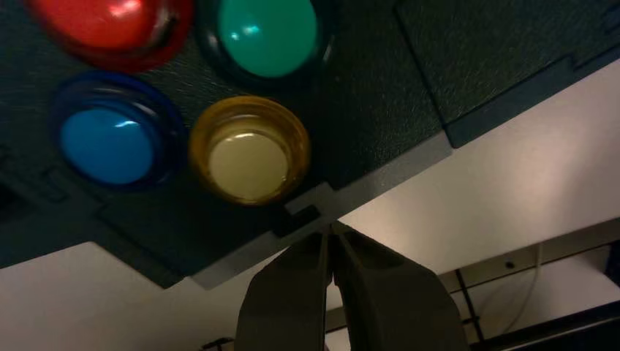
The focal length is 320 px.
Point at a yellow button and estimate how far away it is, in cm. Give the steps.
Location: (249, 157)
Edges: (189, 150), (311, 150)
Size in the image = 311 - 189 = 122 px
Real size ≈ 3.3 cm
Depth = focal length × real size / size in the image = 320 × 3.3 / 122 = 8.7 cm
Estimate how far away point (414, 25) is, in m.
0.07
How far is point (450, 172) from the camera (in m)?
0.21
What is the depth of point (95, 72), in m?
0.07
